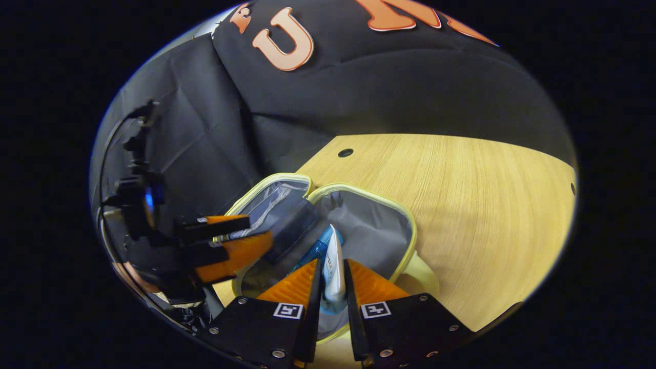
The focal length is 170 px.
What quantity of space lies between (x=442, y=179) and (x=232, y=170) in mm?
930

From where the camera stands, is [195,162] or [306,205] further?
[195,162]

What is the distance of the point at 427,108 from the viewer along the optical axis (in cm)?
31.8

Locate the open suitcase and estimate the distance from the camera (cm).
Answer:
(405, 225), 20.9 cm

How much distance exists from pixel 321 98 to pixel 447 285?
2.020 ft

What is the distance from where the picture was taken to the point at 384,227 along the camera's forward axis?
0.258 meters

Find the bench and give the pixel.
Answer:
(487,205)

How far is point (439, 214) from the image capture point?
9.59 inches

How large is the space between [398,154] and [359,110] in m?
0.192

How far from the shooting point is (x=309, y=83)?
0.426 meters

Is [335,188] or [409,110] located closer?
[335,188]

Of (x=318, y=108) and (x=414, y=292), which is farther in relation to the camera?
(x=318, y=108)

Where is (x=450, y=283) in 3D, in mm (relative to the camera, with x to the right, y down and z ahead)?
(174, 154, 150)

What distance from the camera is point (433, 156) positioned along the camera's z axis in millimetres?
351

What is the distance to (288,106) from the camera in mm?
555

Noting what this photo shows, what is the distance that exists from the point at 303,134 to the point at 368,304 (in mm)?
686

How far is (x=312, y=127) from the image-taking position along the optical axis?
0.607 meters

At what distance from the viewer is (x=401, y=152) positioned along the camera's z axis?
416 millimetres

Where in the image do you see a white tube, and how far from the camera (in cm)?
(334, 266), 11.3 cm

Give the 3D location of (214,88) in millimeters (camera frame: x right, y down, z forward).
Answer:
(-579, -575, 520)
